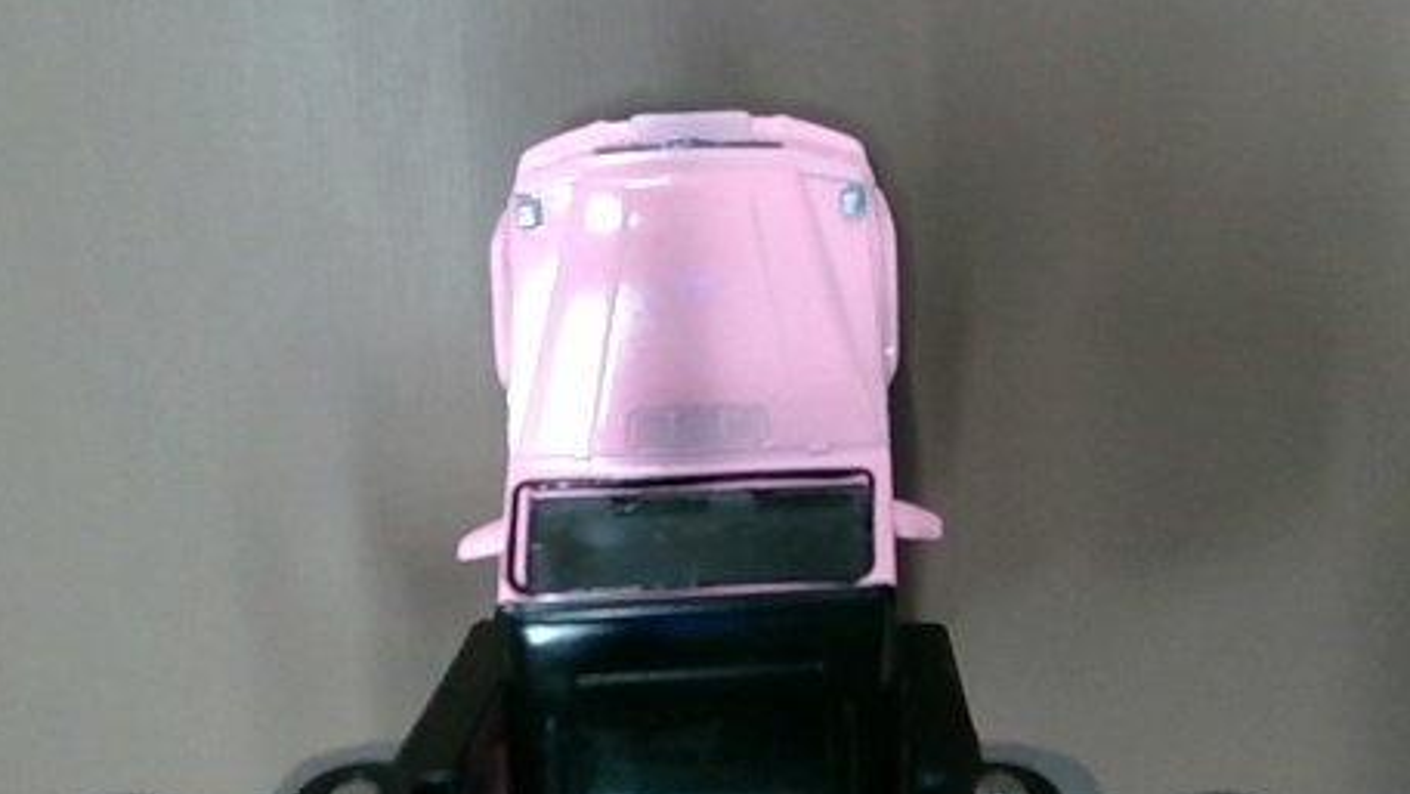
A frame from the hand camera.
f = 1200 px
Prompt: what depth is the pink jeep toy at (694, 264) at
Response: 14.1 cm

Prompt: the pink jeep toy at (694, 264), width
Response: 4.8 cm

